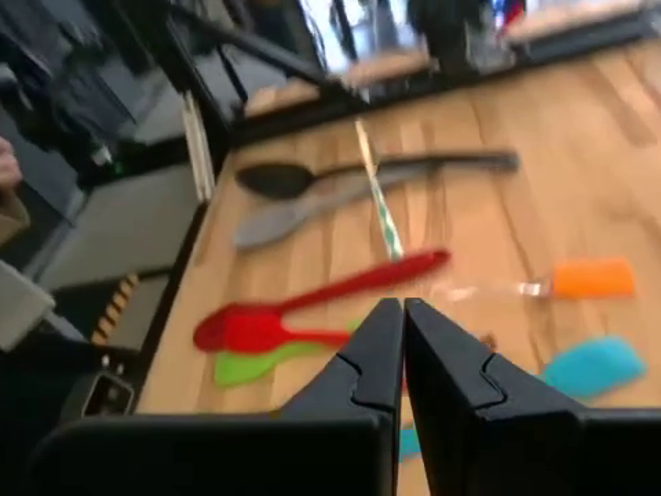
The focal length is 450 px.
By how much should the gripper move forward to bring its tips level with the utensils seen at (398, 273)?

29.4 cm.

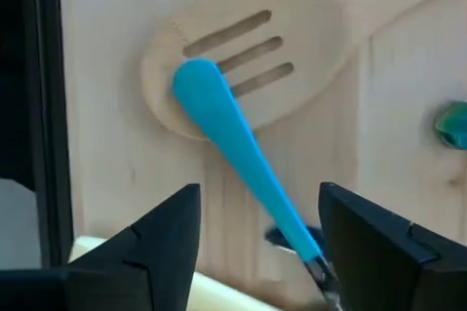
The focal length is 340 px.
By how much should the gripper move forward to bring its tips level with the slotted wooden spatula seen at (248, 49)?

5.6 cm.

